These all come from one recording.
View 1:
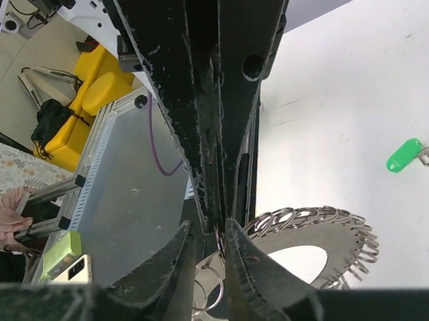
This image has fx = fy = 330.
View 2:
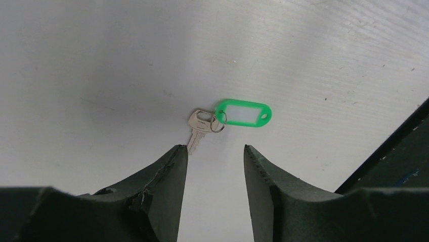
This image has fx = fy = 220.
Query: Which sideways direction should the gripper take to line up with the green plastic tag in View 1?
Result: right
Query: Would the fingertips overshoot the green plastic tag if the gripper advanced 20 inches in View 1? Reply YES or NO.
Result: YES
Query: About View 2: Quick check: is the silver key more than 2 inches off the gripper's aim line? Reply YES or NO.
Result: NO
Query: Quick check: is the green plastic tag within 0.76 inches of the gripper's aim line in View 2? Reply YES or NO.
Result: NO
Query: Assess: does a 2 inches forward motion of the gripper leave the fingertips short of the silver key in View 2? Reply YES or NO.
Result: NO
